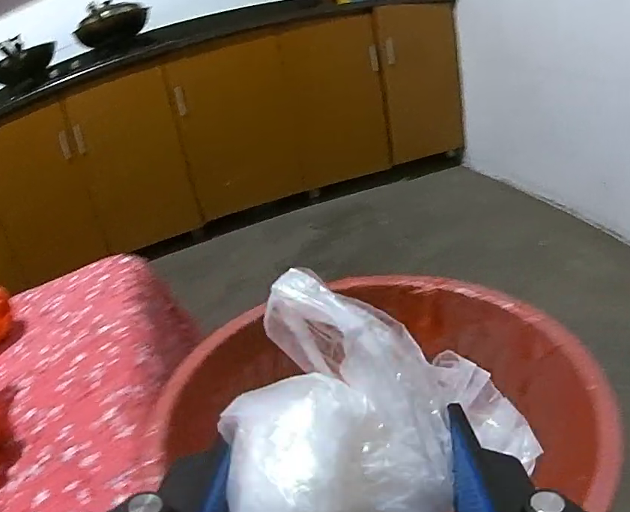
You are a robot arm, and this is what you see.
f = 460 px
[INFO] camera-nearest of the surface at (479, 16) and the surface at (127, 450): surface at (127, 450)
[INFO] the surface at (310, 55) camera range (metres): 1.53
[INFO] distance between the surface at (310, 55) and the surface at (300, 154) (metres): 0.37
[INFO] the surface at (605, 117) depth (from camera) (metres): 1.10
